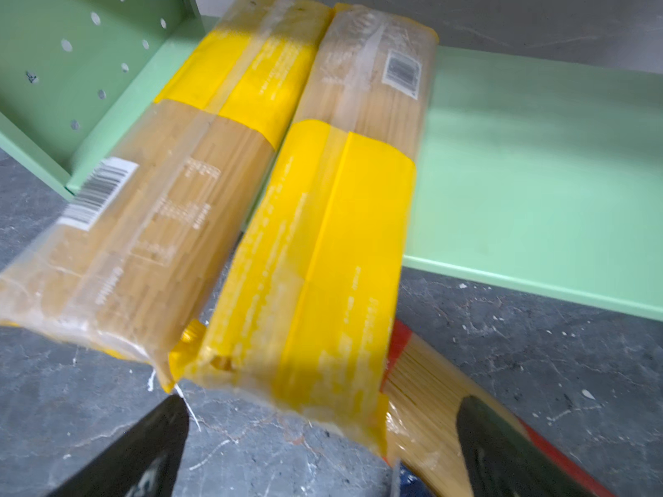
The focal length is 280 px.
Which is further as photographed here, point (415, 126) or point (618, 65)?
point (618, 65)

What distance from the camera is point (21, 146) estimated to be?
14.3cm

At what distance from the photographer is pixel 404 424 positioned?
0.20 m

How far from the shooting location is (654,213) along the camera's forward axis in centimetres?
16.7

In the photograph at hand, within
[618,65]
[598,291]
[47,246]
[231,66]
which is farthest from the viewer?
[618,65]

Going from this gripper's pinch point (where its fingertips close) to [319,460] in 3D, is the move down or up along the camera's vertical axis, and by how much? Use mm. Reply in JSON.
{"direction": "down", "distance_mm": 103}

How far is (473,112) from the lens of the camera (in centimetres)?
20.1

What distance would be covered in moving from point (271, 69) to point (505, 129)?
0.16m

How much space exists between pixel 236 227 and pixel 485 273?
0.431 ft

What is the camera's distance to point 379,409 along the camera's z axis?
0.342ft

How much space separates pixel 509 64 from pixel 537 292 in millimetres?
181

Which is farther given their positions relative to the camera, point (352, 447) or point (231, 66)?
point (352, 447)

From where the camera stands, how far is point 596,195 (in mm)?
172

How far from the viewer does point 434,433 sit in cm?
20.1

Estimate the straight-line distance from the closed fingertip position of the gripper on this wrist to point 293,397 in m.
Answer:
0.01

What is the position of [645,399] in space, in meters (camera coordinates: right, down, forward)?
(0.260, 0.117, 0.239)

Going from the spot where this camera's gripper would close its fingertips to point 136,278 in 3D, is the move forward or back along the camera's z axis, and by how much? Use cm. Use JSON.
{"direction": "forward", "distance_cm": 2.2}

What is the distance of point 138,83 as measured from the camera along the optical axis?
212mm

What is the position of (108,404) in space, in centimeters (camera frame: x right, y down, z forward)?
(-18.6, 12.2, 22.8)

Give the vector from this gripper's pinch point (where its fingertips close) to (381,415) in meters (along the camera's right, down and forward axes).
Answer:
(0.022, 0.008, 0.010)

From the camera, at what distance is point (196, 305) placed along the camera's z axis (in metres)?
0.12

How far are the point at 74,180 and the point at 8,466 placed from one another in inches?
8.65

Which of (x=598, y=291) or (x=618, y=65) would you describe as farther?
(x=618, y=65)

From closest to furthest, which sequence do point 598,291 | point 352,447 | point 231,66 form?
1. point 598,291
2. point 231,66
3. point 352,447

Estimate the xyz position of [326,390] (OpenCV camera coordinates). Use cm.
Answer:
(-0.2, 4.6, 9.7)

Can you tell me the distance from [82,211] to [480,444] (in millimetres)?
176

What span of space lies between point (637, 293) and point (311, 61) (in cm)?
23.0
